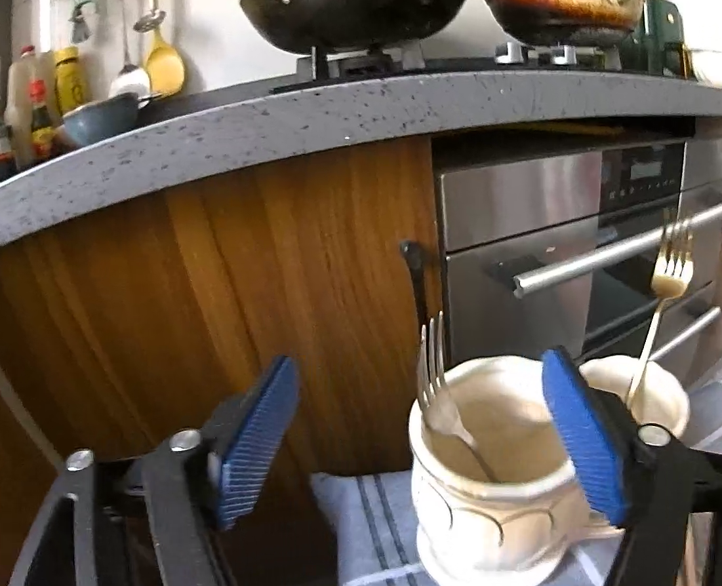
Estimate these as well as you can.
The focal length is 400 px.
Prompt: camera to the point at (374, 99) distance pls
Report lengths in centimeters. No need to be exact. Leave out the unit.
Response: 25

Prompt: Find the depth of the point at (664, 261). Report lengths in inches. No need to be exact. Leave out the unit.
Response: 8

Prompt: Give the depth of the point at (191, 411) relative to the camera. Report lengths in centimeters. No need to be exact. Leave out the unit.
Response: 35

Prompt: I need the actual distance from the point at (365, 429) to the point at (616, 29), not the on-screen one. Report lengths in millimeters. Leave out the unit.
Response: 733

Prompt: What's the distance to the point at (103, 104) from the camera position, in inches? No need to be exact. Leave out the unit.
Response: 16

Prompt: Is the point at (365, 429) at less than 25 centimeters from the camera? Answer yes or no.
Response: No

